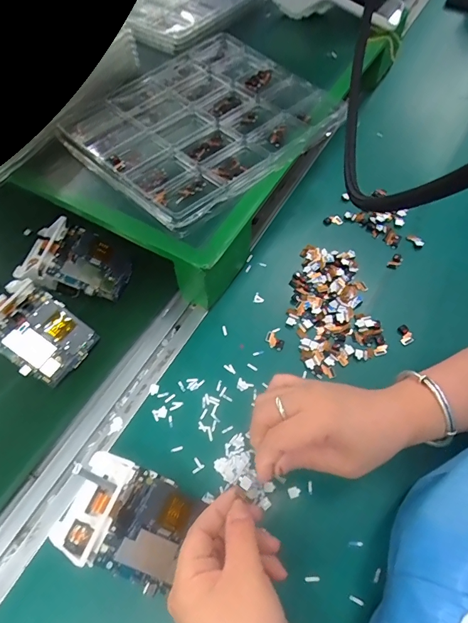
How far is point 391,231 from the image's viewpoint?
0.503m

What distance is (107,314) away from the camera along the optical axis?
464 millimetres

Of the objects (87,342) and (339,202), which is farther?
(339,202)

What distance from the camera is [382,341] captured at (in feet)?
1.389

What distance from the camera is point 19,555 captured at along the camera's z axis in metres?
0.327

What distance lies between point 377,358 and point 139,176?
0.322 meters

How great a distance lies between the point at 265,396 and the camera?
1.028 feet

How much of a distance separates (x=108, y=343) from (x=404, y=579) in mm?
362

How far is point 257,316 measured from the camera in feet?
1.447

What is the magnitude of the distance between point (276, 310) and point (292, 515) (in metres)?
0.207

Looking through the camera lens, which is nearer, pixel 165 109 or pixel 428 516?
pixel 428 516

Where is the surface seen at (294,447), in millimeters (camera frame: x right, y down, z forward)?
(43, 97, 277)

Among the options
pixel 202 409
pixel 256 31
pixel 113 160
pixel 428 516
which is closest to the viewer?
pixel 428 516

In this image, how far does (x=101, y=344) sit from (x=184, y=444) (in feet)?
0.551

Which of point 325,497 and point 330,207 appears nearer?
point 325,497

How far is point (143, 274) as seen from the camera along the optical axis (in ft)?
1.542

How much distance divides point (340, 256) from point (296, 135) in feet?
0.496

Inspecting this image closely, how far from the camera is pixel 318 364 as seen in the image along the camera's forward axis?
405 millimetres

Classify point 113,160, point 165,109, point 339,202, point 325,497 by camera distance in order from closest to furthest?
point 325,497, point 113,160, point 165,109, point 339,202

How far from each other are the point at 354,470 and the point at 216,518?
104 mm

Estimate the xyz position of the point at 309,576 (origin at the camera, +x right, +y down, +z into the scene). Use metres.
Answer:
(0.062, 0.217, 0.320)

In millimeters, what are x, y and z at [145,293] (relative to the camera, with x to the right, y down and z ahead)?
(-107, -22, 473)

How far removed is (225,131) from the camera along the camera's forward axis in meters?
0.458
